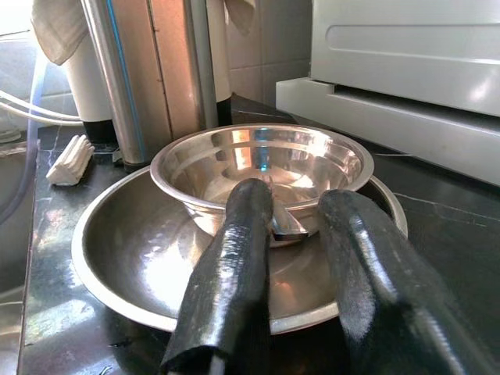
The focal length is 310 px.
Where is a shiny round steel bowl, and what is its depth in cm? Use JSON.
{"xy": [308, 162], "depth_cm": 23.8}
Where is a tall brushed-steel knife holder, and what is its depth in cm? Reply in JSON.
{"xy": [151, 44], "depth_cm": 29.1}
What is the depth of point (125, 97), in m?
0.306
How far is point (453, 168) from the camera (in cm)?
33.3
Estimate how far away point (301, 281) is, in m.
0.175
